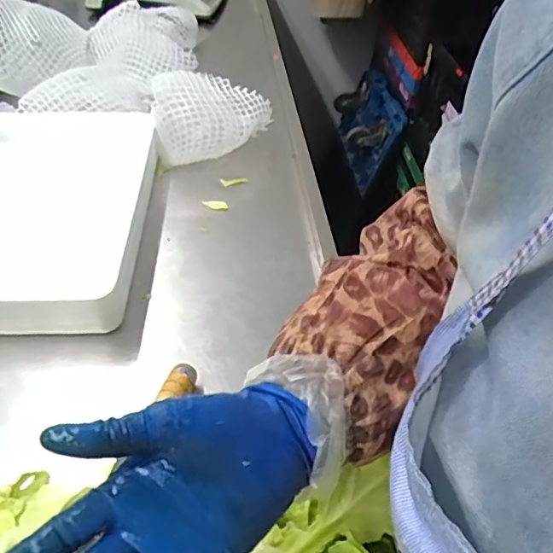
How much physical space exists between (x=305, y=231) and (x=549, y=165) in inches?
17.60

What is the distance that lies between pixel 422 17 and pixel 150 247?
103.7cm

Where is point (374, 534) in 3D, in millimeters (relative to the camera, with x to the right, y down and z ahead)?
(72, 190, 399)

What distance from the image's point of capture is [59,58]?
2.726ft

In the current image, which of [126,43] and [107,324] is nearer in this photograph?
[107,324]

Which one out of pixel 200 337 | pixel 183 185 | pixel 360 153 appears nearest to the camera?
pixel 200 337

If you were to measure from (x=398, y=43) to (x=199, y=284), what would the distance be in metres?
1.120

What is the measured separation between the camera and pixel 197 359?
54.1 cm

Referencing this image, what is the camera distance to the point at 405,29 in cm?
133.0

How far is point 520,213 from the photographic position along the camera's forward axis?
25.1 centimetres

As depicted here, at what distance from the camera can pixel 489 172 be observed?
25.8cm

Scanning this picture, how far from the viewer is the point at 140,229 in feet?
2.071

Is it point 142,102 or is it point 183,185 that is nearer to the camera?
point 183,185

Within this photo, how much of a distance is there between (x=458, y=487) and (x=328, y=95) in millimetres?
1583

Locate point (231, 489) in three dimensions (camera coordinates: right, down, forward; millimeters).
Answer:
(-21, 102, 260)

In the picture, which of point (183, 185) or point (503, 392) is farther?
point (183, 185)

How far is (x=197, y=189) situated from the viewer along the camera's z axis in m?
0.743

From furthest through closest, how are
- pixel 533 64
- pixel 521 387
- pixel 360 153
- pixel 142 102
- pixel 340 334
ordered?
pixel 360 153, pixel 142 102, pixel 340 334, pixel 533 64, pixel 521 387

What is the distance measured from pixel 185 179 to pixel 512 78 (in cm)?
57.5

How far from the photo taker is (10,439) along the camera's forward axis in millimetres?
470

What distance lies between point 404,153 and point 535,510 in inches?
52.79

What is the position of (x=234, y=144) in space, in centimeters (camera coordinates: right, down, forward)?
(-5.9, -18.5, 75.8)

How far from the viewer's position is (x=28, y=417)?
485 mm
